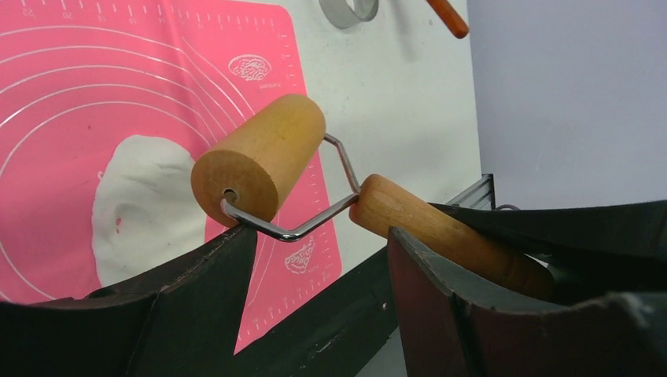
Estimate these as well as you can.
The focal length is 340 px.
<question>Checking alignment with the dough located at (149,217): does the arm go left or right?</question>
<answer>left</answer>
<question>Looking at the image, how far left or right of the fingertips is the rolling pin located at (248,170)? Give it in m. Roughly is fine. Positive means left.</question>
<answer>+0.03</answer>
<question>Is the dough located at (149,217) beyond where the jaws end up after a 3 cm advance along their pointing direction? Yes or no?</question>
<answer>Yes</answer>
